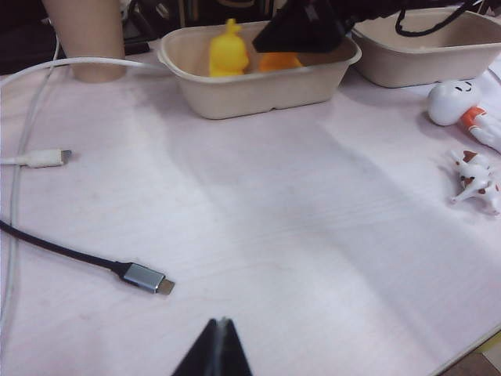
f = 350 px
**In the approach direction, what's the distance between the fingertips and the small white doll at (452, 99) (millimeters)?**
252 mm.

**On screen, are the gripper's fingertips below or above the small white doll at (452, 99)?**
Below.

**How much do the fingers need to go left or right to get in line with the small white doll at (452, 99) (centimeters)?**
Right by 18.0 cm.

